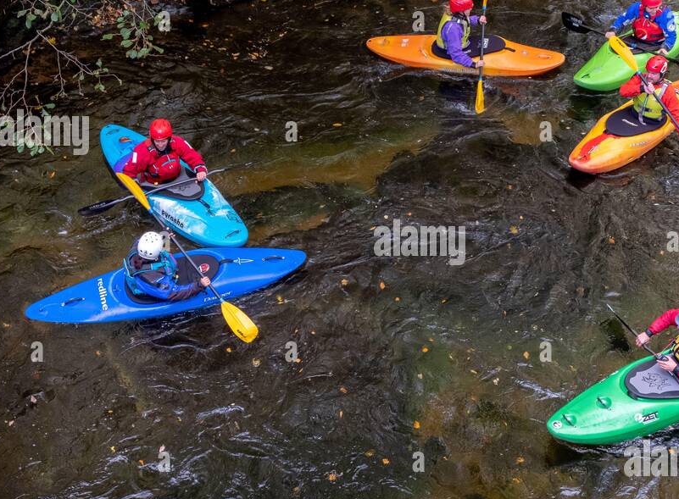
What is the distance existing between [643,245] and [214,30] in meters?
6.67

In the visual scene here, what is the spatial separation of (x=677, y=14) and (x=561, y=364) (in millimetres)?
5899

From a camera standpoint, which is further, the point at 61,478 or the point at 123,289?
the point at 123,289

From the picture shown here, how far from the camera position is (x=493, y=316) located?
7014mm

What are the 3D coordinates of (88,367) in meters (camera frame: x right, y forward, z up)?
(-2.21, 6.99, -1.05)

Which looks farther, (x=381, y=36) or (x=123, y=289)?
(x=381, y=36)

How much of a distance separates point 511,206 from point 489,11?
13.9 feet

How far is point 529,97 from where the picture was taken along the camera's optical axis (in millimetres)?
9508

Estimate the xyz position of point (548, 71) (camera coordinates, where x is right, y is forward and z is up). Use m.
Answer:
(2.72, 9.81, 2.33)

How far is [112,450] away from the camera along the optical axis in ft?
20.8

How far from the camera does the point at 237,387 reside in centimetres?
671

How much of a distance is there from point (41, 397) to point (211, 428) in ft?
5.02

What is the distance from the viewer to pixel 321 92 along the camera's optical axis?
32.2 feet

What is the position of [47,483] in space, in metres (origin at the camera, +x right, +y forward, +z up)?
(-2.26, 6.14, -1.83)

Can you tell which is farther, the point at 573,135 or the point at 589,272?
the point at 573,135

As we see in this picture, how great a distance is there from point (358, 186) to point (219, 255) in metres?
1.83

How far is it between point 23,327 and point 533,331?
15.5 ft

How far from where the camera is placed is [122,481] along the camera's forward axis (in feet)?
20.1

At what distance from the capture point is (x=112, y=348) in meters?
7.14

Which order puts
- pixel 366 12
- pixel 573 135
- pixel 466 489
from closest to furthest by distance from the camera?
pixel 466 489, pixel 573 135, pixel 366 12

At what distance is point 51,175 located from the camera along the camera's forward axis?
8.96 metres

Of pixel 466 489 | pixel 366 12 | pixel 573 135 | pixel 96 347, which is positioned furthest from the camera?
pixel 366 12

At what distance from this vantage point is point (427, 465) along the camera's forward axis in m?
5.94
